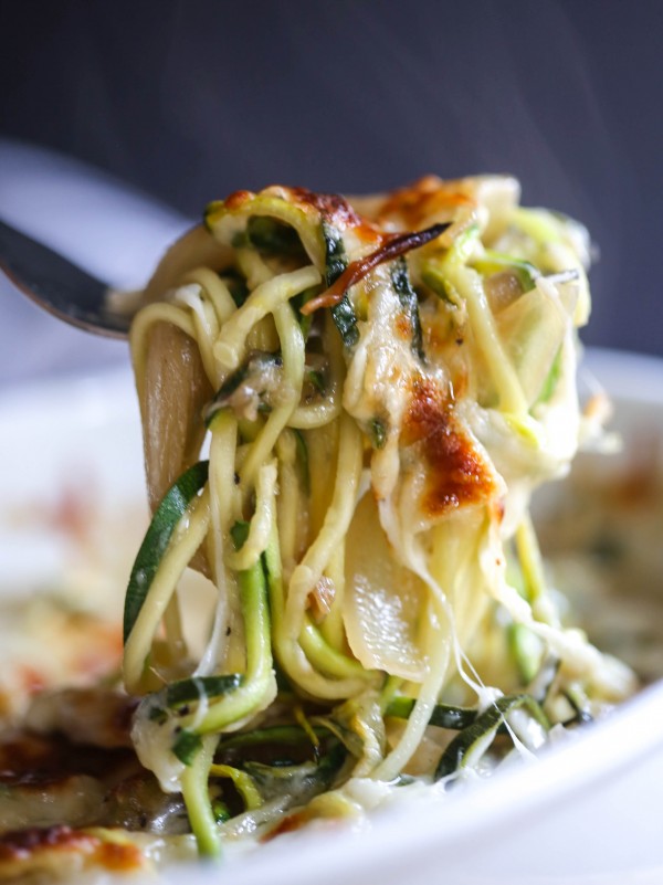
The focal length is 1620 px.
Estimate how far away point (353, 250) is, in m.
0.240
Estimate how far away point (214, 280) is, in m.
0.248
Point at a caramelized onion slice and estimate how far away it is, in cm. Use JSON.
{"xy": [381, 599], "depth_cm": 24.7}
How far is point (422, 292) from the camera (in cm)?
24.9
